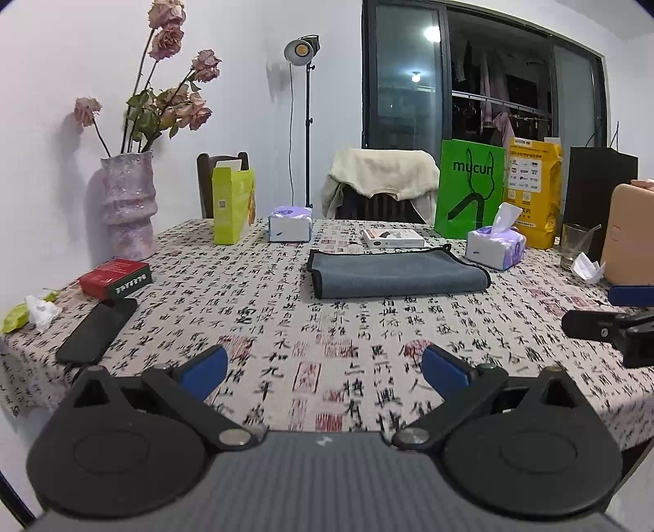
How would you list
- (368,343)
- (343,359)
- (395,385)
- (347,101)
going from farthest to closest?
1. (347,101)
2. (368,343)
3. (343,359)
4. (395,385)

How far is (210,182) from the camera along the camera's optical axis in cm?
105.6

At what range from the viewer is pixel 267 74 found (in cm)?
162.8

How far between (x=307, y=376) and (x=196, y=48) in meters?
1.168

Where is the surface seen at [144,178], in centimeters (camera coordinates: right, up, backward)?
(-39.2, 20.2, -55.6)

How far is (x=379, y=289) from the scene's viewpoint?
1.465 ft

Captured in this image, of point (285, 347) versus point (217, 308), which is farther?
point (217, 308)

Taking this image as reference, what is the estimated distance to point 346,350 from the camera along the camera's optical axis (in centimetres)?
33.0

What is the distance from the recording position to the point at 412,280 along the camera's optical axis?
0.453m

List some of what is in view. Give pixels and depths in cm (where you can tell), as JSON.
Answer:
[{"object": "glass", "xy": [575, 246]}, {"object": "yellow-green carton", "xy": [232, 207], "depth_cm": 67.2}, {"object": "grey towel", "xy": [392, 275], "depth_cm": 45.9}, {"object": "green bag", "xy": [470, 192], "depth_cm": 74.0}, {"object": "phone", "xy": [96, 330], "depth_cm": 31.8}, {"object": "yellow bag", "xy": [534, 192], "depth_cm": 69.1}]

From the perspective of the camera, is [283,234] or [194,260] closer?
[194,260]

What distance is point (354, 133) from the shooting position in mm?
2014

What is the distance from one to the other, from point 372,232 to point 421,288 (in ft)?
0.980

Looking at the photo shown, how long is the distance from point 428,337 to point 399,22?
98.19 inches

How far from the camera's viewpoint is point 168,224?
0.877 meters

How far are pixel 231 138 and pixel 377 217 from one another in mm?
881

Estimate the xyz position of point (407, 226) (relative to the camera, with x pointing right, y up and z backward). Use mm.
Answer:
(253, 141, -910)

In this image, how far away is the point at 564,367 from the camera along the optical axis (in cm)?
26.8
